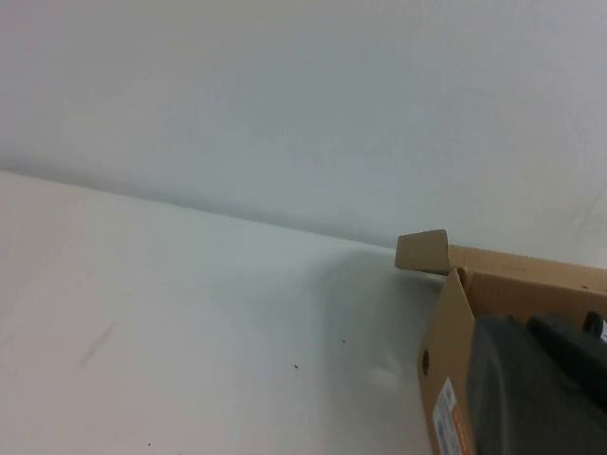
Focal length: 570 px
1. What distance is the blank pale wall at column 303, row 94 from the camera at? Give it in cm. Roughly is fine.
approx. 71 centimetres
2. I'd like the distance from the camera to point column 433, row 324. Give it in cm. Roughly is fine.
approx. 57 centimetres
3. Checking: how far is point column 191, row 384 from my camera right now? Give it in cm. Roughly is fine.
approx. 53 centimetres
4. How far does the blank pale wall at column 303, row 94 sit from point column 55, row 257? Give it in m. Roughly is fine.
approx. 0.35 metres
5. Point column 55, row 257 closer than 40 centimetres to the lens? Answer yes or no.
no
